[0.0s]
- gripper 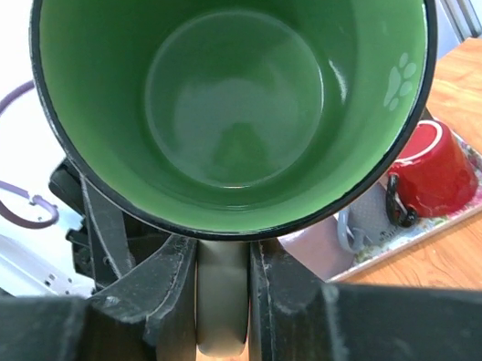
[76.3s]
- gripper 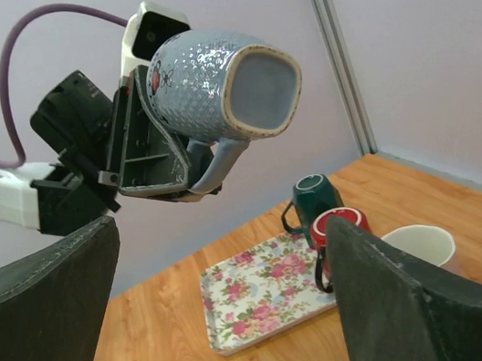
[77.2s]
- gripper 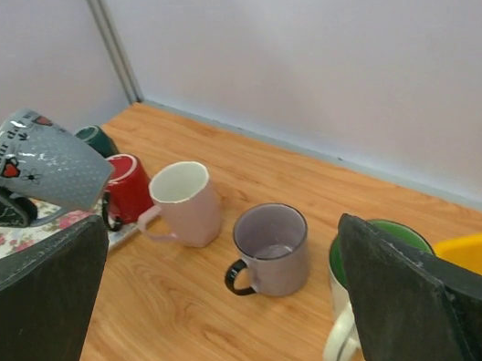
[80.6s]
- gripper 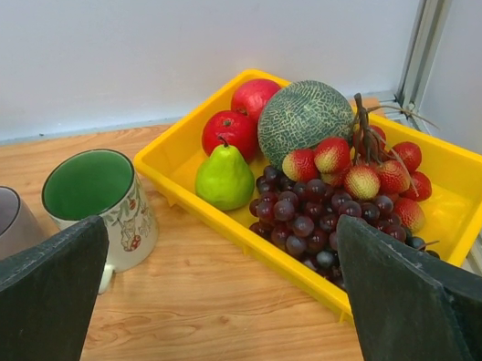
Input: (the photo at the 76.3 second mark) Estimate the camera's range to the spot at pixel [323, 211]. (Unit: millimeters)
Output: ~638 mm
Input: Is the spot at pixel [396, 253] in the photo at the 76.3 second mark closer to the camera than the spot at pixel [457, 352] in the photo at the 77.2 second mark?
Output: No
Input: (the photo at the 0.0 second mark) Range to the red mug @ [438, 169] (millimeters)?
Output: ~434 mm
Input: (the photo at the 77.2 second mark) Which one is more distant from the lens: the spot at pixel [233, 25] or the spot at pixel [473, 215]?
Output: The spot at pixel [233, 25]
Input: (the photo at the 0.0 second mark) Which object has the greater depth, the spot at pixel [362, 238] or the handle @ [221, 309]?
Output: The spot at pixel [362, 238]
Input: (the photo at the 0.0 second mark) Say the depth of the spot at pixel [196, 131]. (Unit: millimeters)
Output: ~153 mm
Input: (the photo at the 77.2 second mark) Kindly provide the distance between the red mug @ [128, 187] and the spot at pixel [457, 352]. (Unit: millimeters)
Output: ~572 mm
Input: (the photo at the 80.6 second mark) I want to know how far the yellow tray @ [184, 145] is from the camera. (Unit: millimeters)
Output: ~549 mm
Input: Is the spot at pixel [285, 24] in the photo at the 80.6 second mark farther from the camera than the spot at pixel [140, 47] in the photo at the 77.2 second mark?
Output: No
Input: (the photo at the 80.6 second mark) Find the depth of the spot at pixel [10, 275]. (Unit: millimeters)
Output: ~85 mm
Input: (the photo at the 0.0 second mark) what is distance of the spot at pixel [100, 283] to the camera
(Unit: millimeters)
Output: ~254 mm
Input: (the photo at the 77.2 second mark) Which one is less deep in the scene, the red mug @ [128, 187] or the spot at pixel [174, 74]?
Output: The red mug @ [128, 187]
